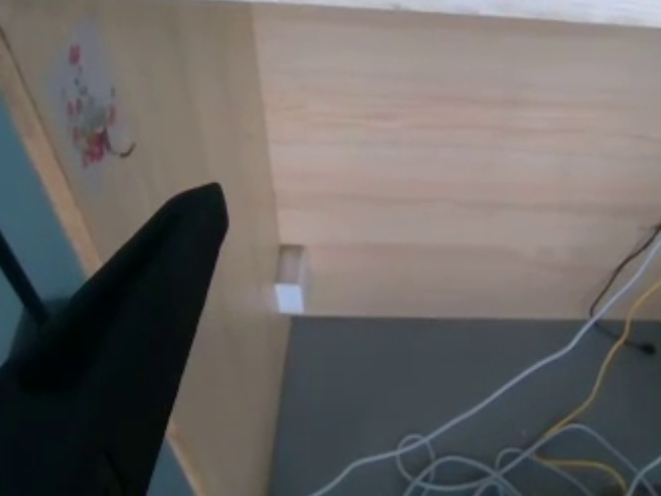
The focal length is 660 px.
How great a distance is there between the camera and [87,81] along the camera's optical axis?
38.2 centimetres

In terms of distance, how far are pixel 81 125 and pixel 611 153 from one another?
2.743 ft

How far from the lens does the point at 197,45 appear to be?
61.2 cm

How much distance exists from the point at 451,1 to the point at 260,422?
91.3 cm

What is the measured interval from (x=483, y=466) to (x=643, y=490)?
0.28 metres

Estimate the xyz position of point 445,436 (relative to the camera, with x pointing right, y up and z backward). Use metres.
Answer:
(0.208, -0.338, -1.200)

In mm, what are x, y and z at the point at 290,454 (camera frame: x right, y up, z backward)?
(-62, -356, -1197)

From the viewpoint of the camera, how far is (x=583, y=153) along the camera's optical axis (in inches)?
39.12

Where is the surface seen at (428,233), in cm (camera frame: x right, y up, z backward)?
(17.3, 2.2, -115.6)

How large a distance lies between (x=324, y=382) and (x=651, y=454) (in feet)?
1.99

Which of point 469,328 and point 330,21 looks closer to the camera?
point 330,21

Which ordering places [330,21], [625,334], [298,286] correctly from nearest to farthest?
1. [330,21]
2. [298,286]
3. [625,334]

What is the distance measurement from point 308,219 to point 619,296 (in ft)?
2.04

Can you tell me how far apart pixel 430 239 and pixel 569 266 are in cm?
26.9

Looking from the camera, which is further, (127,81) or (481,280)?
(481,280)

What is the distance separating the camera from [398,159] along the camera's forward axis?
1.03 metres

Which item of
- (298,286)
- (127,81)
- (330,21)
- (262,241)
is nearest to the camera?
(127,81)

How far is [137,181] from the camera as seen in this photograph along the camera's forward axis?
465 millimetres

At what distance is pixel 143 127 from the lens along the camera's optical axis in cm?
47.2

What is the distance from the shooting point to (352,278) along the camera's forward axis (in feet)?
4.13

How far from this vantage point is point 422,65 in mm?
897

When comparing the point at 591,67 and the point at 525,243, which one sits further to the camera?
the point at 525,243

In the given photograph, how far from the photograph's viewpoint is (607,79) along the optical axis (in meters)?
0.89
